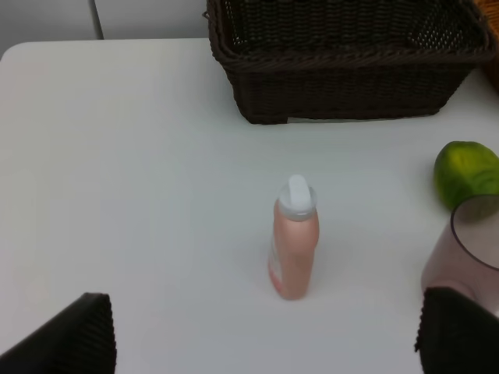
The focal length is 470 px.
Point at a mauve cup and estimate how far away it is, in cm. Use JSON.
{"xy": [463, 262], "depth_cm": 33.4}
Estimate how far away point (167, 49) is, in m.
0.624
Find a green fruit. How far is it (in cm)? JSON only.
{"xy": [466, 167], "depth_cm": 43.6}
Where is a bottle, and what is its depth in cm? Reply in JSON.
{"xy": [295, 239], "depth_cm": 34.0}
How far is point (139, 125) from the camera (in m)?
0.533
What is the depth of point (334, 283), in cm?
41.4
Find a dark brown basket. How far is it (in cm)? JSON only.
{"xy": [313, 58], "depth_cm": 45.2}
